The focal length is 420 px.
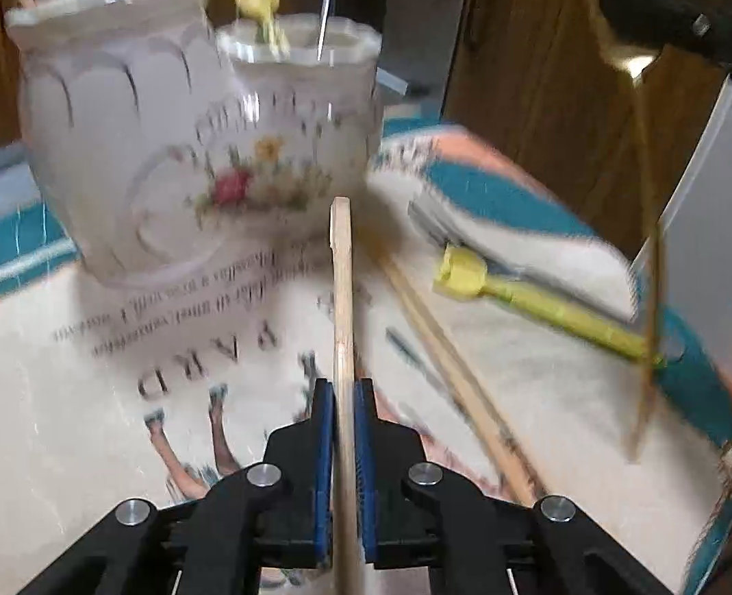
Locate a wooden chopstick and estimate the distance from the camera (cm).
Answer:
(344, 282), 15.5 cm

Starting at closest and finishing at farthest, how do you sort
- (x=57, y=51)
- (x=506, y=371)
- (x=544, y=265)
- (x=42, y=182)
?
(x=57, y=51)
(x=42, y=182)
(x=506, y=371)
(x=544, y=265)

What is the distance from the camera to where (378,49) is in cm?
16.9

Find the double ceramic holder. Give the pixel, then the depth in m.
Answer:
(181, 117), 0.130 m

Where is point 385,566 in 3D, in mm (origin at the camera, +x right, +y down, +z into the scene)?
(4, 50, 67)

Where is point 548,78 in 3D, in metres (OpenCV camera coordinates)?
(0.259, -0.301, 0.490)

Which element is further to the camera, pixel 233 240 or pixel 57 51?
pixel 233 240

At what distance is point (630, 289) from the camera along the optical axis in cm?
22.6

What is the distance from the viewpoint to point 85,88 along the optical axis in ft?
0.337

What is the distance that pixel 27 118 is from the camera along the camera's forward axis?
4.21 inches

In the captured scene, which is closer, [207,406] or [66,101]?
[66,101]

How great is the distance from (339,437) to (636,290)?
214 millimetres

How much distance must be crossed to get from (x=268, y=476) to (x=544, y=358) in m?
0.148

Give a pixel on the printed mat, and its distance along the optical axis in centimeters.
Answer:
[24,405], 12.6 centimeters

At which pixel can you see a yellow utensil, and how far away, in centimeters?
[537,302], 20.1 centimeters

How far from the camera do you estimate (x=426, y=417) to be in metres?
0.157

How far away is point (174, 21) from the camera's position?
0.111 metres

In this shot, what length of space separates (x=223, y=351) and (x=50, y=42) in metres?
0.137

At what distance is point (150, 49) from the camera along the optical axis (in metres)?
0.109

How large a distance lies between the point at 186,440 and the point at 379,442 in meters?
0.081

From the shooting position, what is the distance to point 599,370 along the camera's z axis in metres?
0.183
